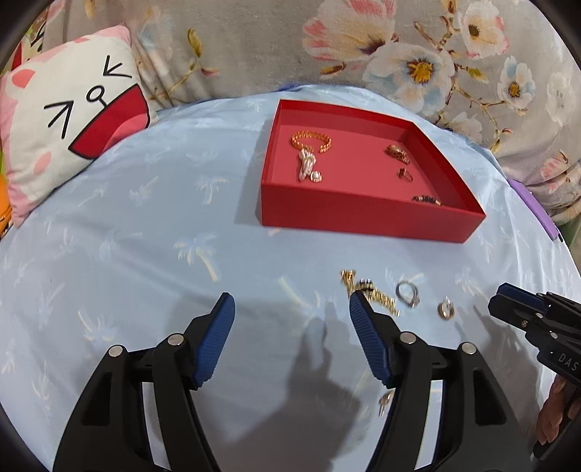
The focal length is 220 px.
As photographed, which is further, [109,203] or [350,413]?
[109,203]

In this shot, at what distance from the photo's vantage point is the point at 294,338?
0.436 ft

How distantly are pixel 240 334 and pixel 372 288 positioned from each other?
0.104m

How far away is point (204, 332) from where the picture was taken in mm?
77

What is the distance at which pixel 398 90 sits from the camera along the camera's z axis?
376mm

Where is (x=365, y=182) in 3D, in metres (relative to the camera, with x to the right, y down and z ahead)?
(0.092, -0.066, 0.261)

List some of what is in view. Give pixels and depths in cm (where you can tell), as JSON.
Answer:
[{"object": "gold bracelet", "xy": [311, 141]}, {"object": "red tray", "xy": [364, 214], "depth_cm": 18.3}, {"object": "gold chain", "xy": [366, 291]}, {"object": "white cat-face pillow", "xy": [68, 119]}, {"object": "grey floral blanket", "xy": [291, 47], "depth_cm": 32.4}, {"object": "silver ring", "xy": [409, 293]}]

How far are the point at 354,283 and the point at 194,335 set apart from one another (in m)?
0.126

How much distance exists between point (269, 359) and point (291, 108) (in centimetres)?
35.1

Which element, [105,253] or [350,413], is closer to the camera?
[350,413]

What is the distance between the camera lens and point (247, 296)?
0.150 metres

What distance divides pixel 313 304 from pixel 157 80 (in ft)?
1.837

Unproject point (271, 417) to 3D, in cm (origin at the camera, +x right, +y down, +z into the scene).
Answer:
(-1.1, 10.3, 9.6)

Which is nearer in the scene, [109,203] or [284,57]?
[109,203]

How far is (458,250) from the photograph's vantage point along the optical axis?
20.3 centimetres

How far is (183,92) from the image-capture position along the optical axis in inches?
15.20

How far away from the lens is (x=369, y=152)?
314 millimetres

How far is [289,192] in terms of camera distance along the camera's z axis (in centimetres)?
16.9
